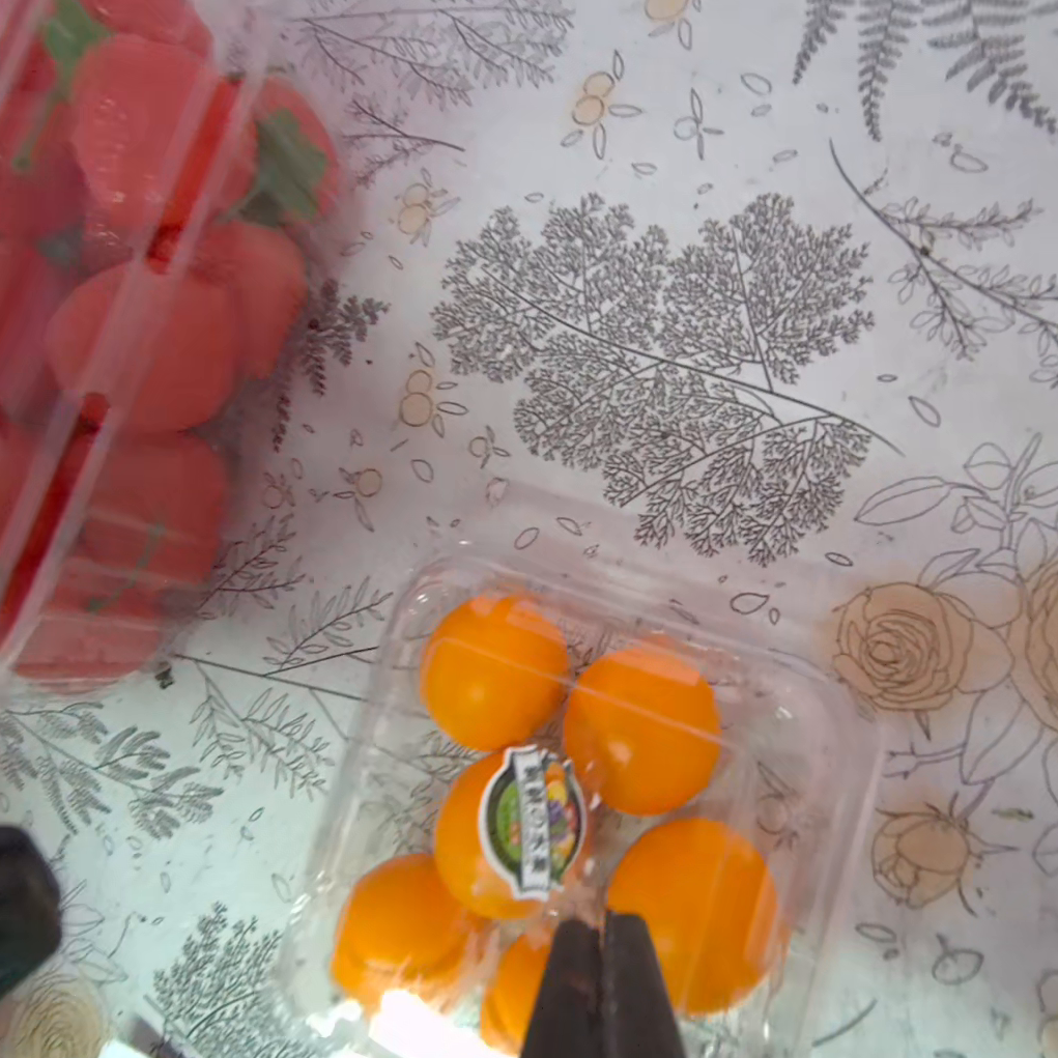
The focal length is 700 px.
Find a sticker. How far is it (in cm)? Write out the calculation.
Pixel: (529, 806)
Opposite edges: (481, 823), (585, 823)
Size in the image = 585 - 481 = 104 px
Physical size ≈ 2.0 cm
Distance from the camera = focal length · physical size / size in the image = 700 · 2.0 / 104 = 13.5 cm
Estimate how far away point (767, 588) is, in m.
0.16
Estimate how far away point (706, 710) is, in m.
0.14
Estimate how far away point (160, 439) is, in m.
0.18
